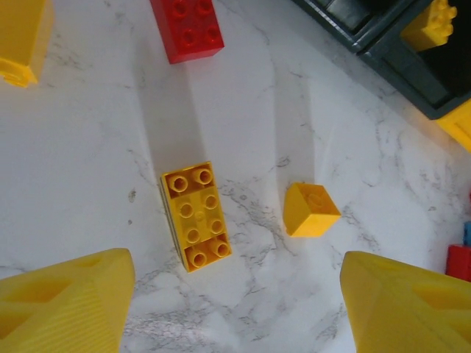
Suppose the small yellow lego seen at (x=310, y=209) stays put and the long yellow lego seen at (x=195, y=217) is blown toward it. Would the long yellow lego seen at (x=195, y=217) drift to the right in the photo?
Yes.
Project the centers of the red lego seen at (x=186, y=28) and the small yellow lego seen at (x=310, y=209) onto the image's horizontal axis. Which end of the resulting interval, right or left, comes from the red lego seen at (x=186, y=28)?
Left.
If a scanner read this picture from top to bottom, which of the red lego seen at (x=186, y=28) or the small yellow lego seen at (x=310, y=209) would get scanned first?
The red lego.
